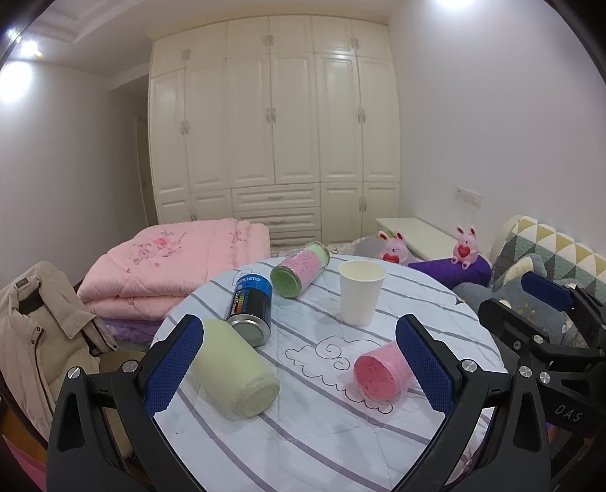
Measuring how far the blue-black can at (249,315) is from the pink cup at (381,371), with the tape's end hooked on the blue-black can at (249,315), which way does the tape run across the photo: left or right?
right
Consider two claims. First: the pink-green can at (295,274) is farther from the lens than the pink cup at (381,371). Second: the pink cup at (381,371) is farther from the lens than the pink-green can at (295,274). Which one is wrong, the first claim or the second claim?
the second claim
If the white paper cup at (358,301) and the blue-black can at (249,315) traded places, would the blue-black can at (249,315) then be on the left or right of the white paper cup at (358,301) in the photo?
right
